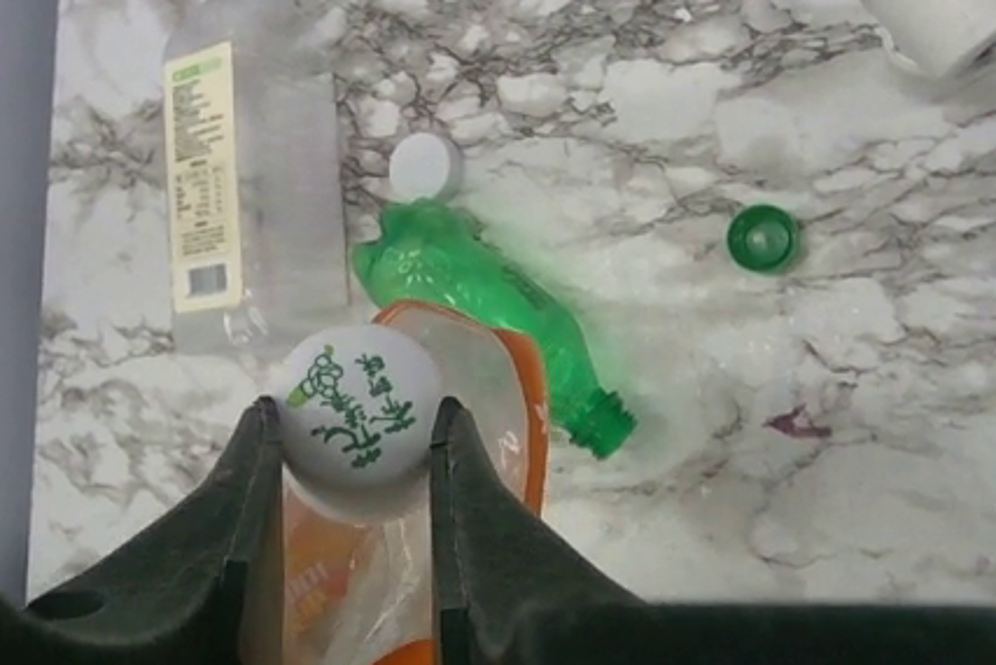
Direction to move the gripper sideways, away from the green cap near (761, 236): left.
Left/right direction to push the white cap near (425, 162) to the green cap near (761, 236): right.
For the green bottle to get to the green cap near (761, 236), it must be dragged across the image to the right.
